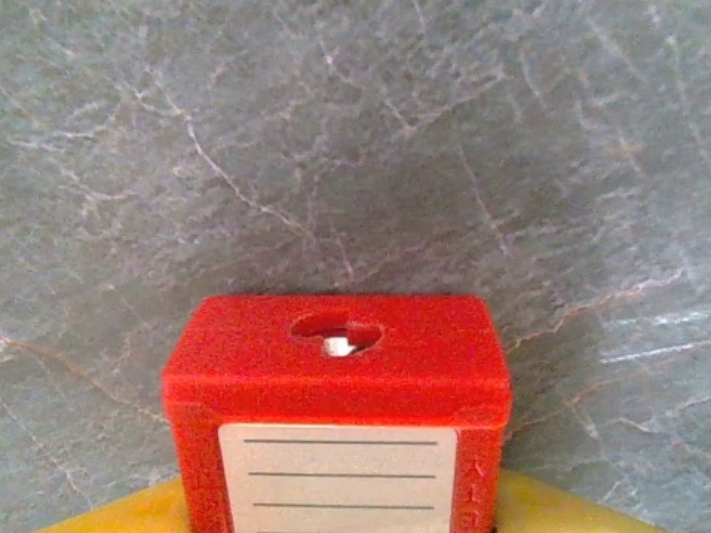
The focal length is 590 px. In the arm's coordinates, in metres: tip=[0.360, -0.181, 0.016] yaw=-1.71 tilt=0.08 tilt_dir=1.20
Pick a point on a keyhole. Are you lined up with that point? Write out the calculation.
Keyhole: pixel (337, 333)
Where the gripper would land: (349, 501)
Gap right in the picture ≈ -0.001 m
Gap up in the picture ≈ 0.034 m
Picture right, in the arm's axes = (cos(yaw), sin(yaw)) = (cos(-1.71), sin(-1.71)) = (-0.139, -0.990)
Picture up, in the arm's axes = (-sin(yaw), cos(yaw)) = (0.990, -0.139)
Move = gap right · picture right + gap up · picture up = -0.001 · (-0.139, -0.990) + 0.034 · (0.990, -0.139) = (0.034, -0.004) m
New position = tip + move = (0.360, -0.181) + (0.034, -0.004) = (0.394, -0.185) m
Length of the move = √(0.034² + (-0.004)²) = 0.034 m
Lined up (within 0.02 m)? 0.034 ≥ 0.02, so no
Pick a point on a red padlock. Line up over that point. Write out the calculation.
Red padlock: pixel (337, 447)
Where the gripper would land: (349, 501)
Gap right in the picture ≈ 0.001 m
Gap up in the picture ≈ 0.027 m
Picture right, in the arm's axes = (cos(yaw), sin(yaw)) = (cos(-1.71), sin(-1.71)) = (-0.139, -0.990)
Picture up, in the arm's axes = (-sin(yaw), cos(yaw)) = (0.990, -0.139)
Move = gap right · picture right + gap up · picture up = 0.001 · (-0.139, -0.990) + 0.027 · (0.990, -0.139) = (0.027, -0.005) m
New position = tip + move = (0.360, -0.181) + (0.027, -0.005) = (0.387, -0.186) m
Length of the move = √(0.027² + (-0.005)²) = 0.027 m
Lined up before moving (within 0.02 m)? 0.027 ≥ 0.02, so no
